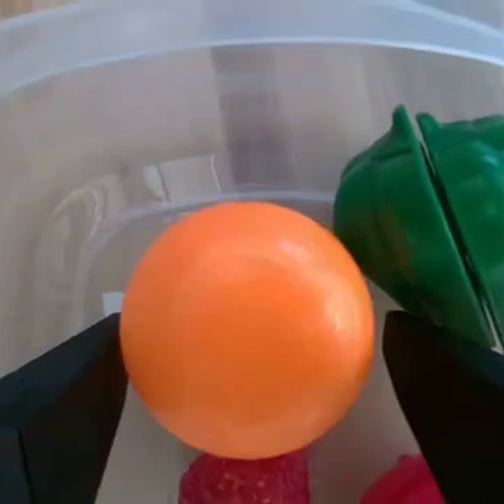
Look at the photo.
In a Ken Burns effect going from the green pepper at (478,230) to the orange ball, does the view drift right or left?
left
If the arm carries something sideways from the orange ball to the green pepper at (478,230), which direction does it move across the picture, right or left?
right
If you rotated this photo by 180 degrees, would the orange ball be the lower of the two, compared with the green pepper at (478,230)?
no
